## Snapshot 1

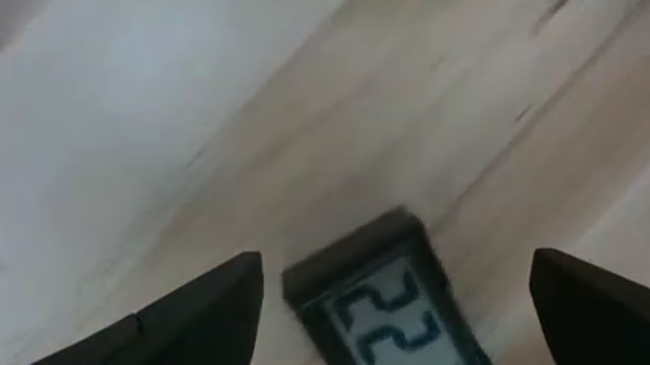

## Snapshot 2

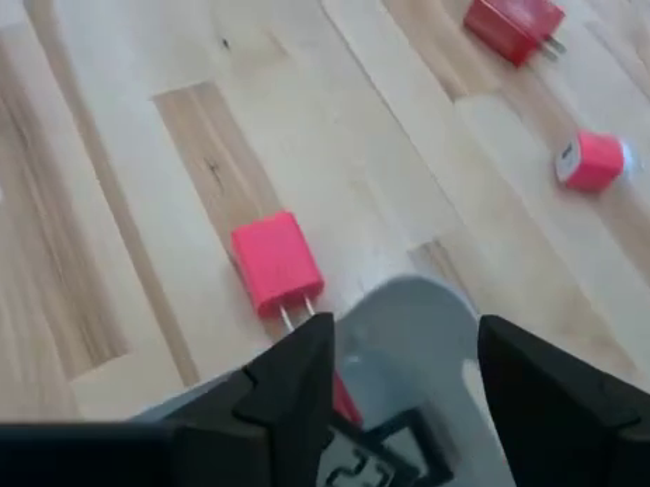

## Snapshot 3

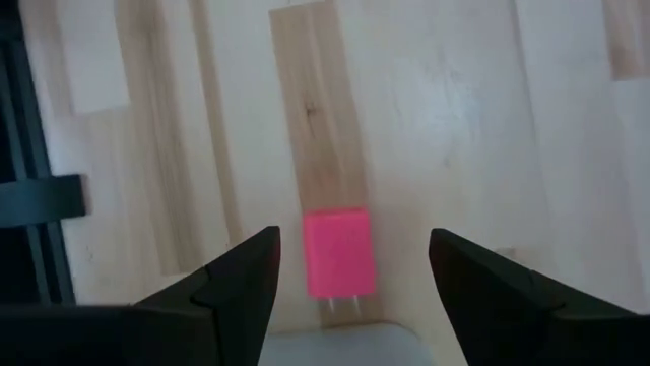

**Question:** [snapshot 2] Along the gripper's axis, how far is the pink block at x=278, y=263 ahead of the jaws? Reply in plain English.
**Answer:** The axial distance from the jaws to the pink block at x=278, y=263 is 99 mm.

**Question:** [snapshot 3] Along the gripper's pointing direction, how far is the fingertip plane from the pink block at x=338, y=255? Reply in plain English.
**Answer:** Depth-wise, along the approach, the pink block at x=338, y=255 lies in front of the fingers by 35 mm.

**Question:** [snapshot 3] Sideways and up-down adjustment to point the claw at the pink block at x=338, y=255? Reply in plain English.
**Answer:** To face the pink block at x=338, y=255 head-on, the hand should translate 4 mm left and 28 mm down.

